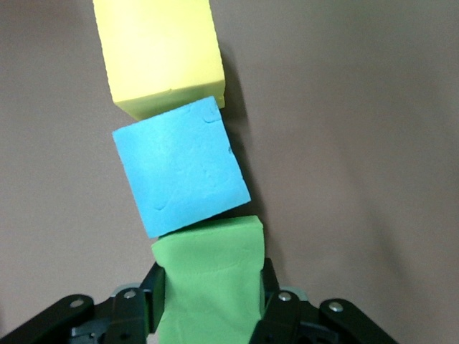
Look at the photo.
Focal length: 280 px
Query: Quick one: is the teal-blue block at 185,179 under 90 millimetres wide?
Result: Yes
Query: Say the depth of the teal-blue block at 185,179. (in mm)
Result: 148 millimetres
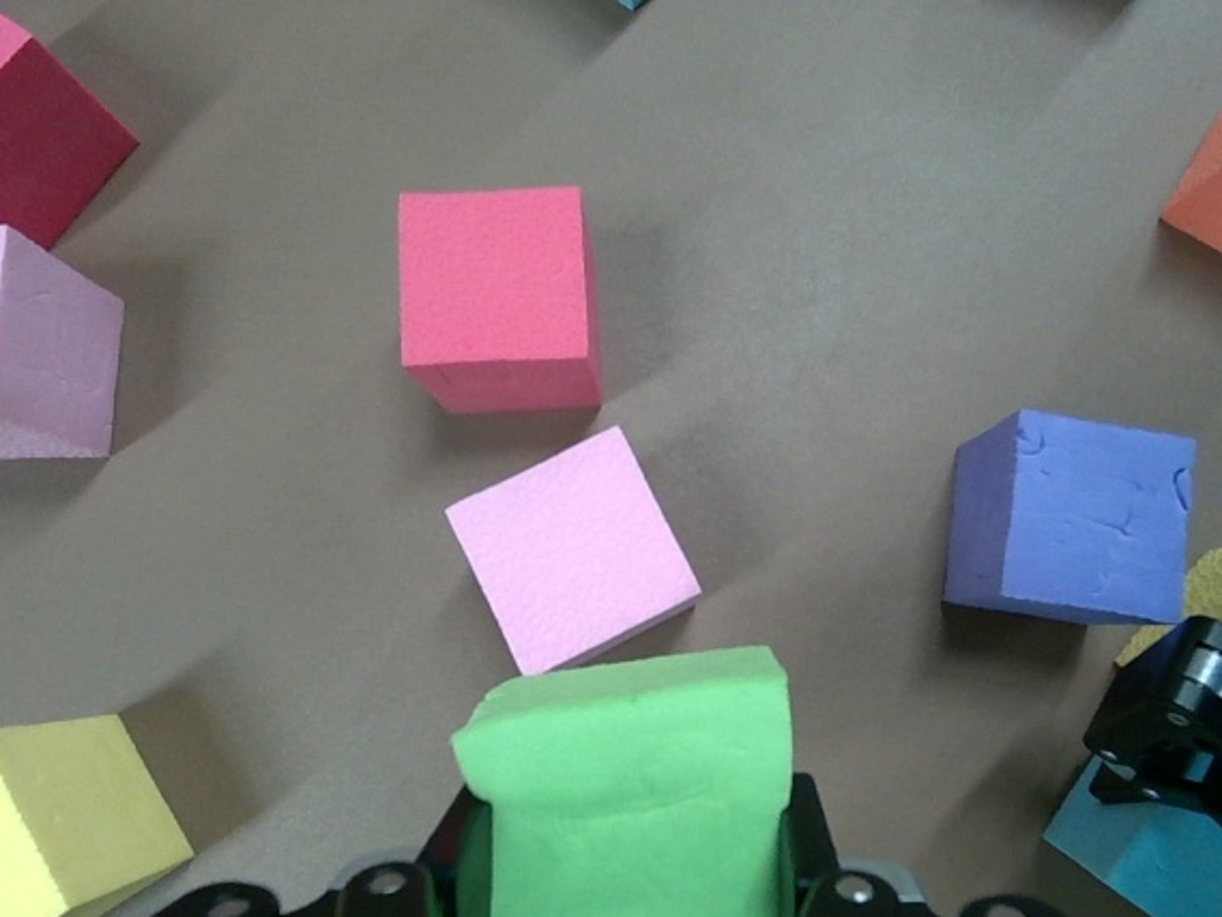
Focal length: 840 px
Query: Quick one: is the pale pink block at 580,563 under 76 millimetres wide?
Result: Yes
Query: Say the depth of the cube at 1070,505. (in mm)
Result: 265 millimetres
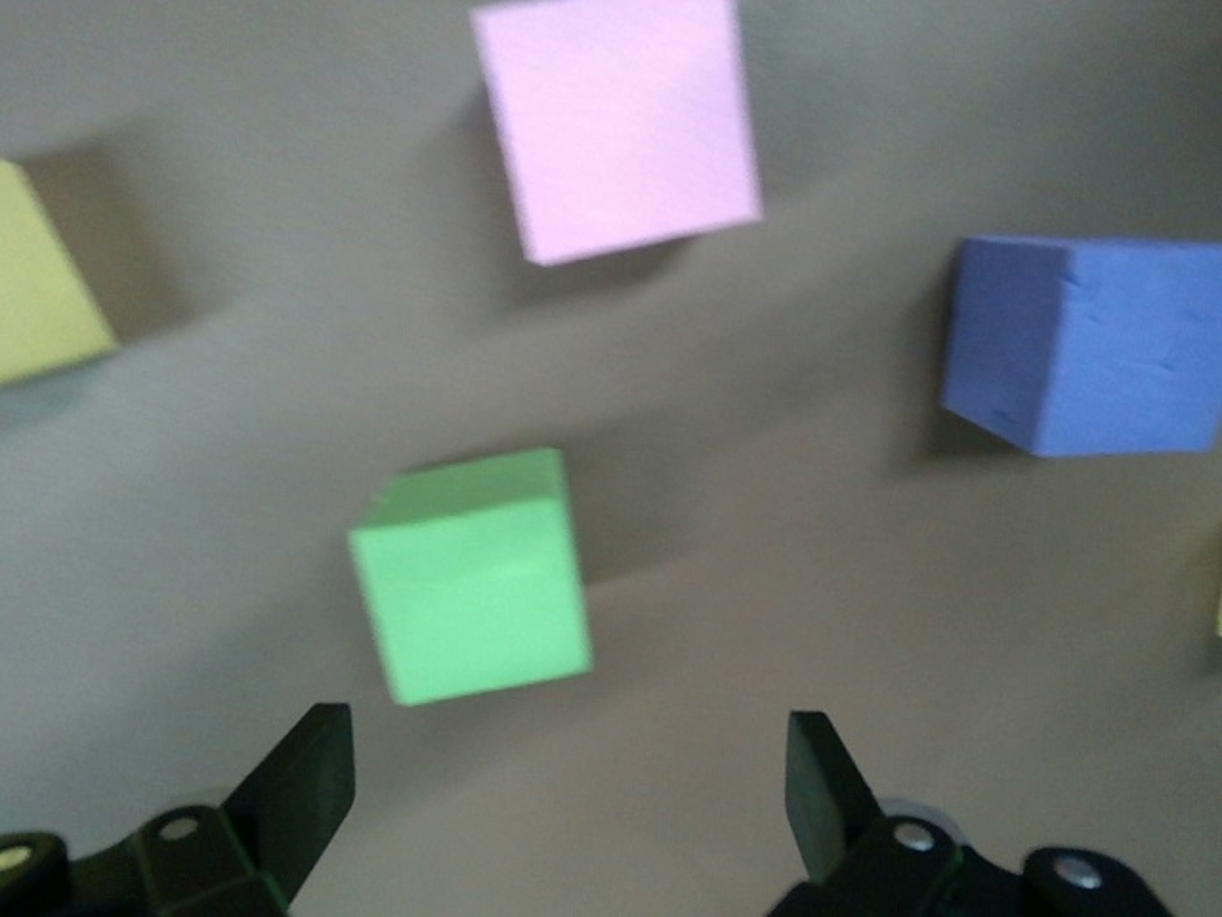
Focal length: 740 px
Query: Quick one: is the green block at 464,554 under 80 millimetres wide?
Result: Yes
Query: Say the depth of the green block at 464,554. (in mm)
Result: 218 millimetres
